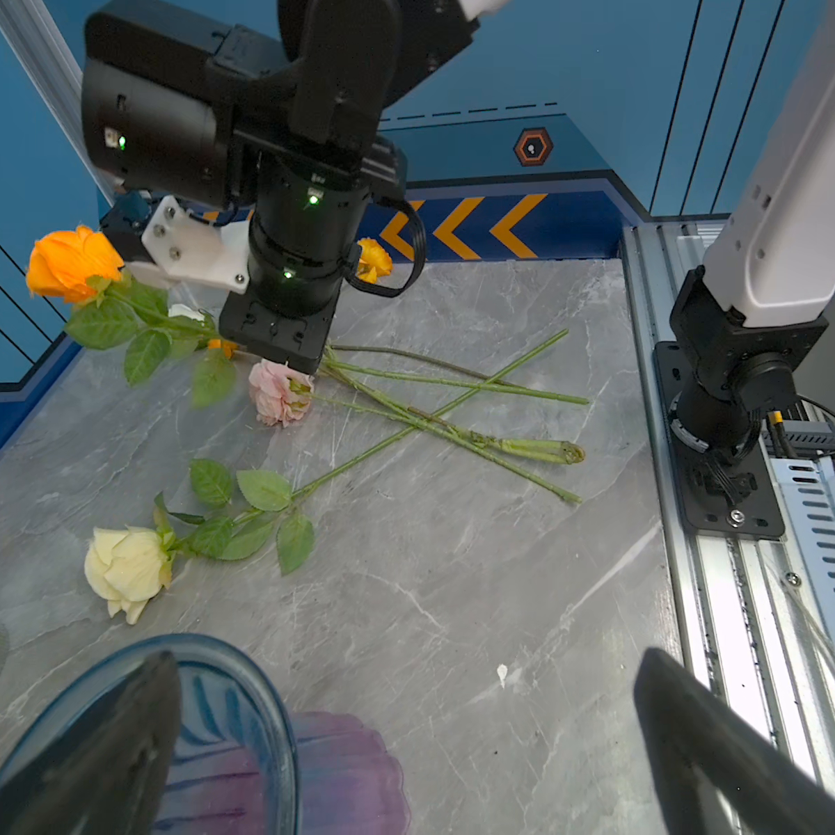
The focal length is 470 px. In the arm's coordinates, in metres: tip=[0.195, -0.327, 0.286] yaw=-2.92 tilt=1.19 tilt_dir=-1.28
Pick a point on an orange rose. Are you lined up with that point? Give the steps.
Orange rose: at (71, 256)
Spot straight below the gripper: (472, 794)
Gap right in the picture ≈ -0.276 m
Gap up in the picture ≈ 0.309 m
Picture right, in the arm's axes = (cos(yaw), sin(yaw)) = (cos(-2.92), sin(-2.92)) = (-0.976, -0.220)
Picture up, in the arm's axes = (-sin(yaw), cos(yaw)) = (0.220, -0.976)
Move = gap right × picture right + gap up × picture up = -0.276 × (-0.976, -0.220) + 0.309 × (0.220, -0.976) = (0.337, -0.241) m
New position = tip + move = (0.195, -0.327) + (0.337, -0.241) = (0.532, -0.568) m
Distance to move = √(0.337² + (-0.241)²) = 0.414 m
Lined up (within 0.02 m)? 0.414 ≥ 0.02, so no
